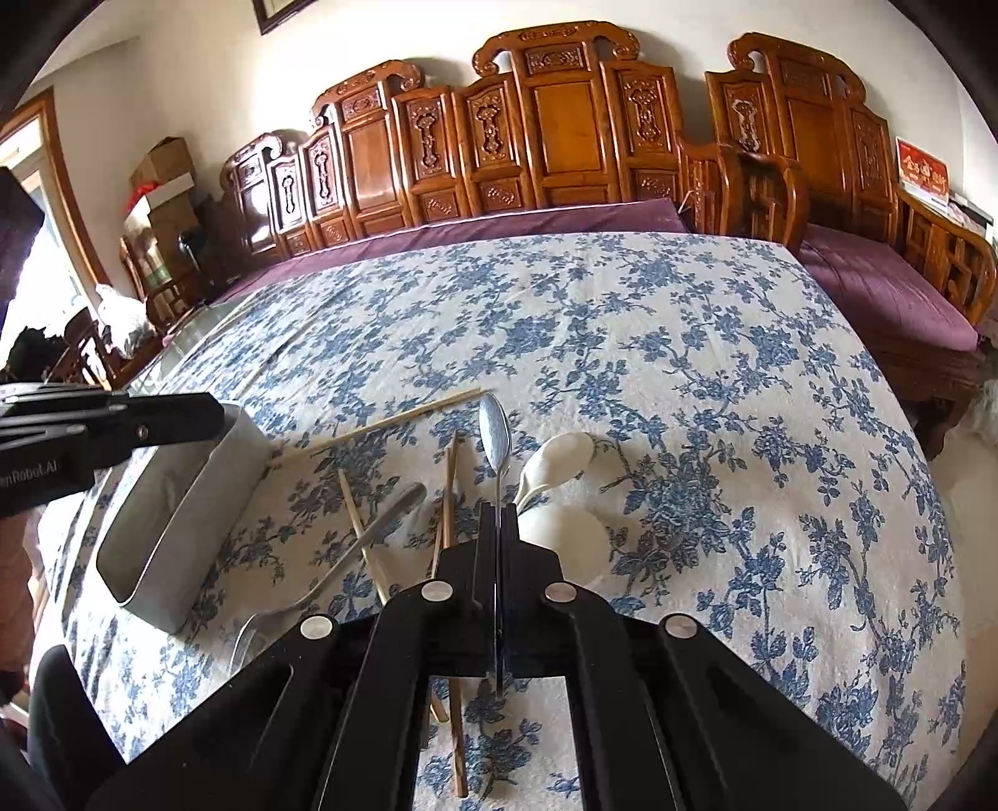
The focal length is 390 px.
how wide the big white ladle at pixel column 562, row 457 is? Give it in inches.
1 in

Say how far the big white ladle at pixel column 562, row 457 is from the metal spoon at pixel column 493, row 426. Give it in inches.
3 in

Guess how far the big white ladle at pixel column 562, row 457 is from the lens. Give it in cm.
23 cm

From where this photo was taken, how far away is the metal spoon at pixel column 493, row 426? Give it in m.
0.16 m

